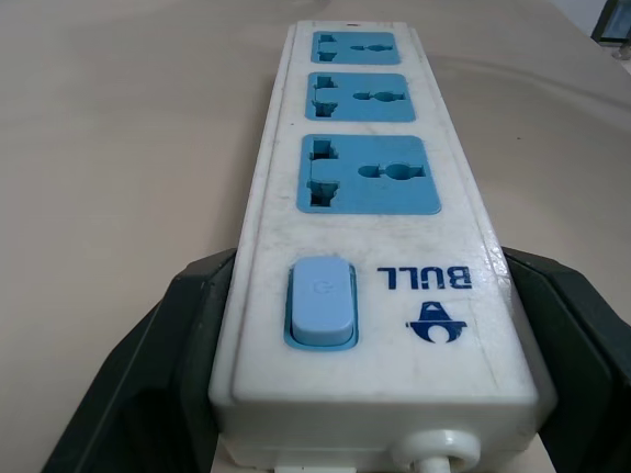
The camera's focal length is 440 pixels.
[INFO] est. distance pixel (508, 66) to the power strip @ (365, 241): 18.7cm
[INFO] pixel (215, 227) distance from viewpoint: 13.3cm
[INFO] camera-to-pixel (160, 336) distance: 6.5cm
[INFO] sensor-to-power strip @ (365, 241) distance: 9.1cm
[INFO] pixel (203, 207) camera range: 13.9cm
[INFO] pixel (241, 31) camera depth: 24.3cm
